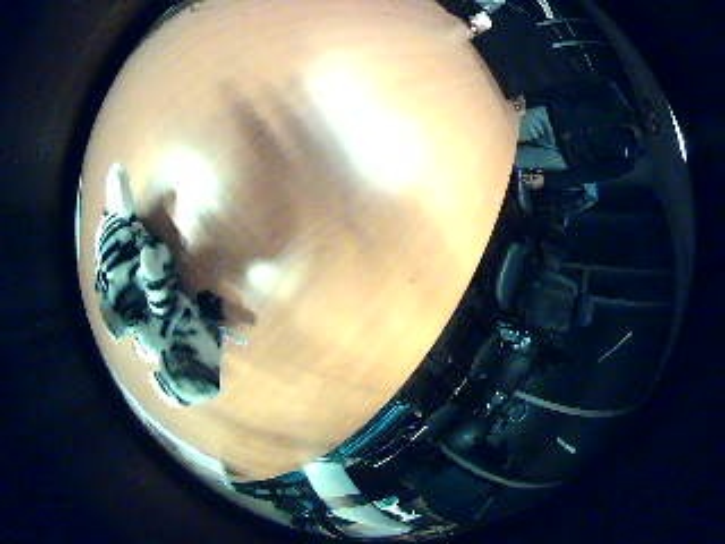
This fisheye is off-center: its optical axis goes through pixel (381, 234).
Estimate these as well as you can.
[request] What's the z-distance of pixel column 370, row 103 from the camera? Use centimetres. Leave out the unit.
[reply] 16.1
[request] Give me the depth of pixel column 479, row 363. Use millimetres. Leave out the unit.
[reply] 1151
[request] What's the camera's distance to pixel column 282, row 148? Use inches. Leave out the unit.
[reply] 4.7
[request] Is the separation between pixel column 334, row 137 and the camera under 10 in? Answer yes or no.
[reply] Yes.
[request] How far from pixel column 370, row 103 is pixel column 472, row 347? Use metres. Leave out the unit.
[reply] 2.083
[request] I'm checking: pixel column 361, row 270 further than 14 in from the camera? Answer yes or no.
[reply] No.
